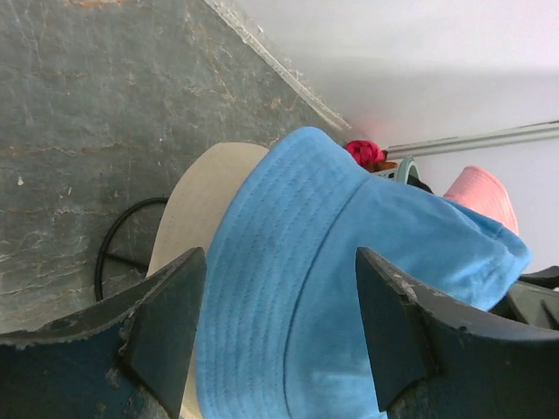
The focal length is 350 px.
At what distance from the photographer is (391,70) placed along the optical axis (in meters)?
0.573

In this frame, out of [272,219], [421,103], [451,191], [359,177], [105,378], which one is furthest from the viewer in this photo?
[421,103]

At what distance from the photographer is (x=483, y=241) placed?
0.177m

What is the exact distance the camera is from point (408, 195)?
20.3 centimetres

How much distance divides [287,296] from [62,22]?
27.0 centimetres

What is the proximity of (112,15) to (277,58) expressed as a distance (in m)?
0.273

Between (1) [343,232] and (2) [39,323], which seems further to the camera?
(2) [39,323]

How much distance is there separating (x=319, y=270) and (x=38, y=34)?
262 millimetres

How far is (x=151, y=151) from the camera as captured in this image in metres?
0.337

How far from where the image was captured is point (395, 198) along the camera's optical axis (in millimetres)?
200

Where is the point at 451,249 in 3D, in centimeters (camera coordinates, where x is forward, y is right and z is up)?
(17.6, 8.7, -2.0)

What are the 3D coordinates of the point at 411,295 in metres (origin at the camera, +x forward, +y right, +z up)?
(0.091, 0.034, -0.022)

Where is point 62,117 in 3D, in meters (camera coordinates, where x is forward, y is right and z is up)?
(0.266, -0.165, 0.070)

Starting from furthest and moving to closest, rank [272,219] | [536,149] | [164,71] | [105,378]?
[536,149] → [164,71] → [272,219] → [105,378]

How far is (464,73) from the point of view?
1.895 feet

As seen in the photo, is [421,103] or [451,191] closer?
[451,191]

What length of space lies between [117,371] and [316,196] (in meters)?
0.138

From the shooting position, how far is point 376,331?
0.373ft

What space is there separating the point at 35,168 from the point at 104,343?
0.775ft

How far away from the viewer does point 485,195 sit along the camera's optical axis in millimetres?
504

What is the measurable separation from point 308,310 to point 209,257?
0.189 ft

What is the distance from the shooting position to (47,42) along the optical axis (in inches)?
10.22

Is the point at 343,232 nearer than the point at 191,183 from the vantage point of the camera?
Yes
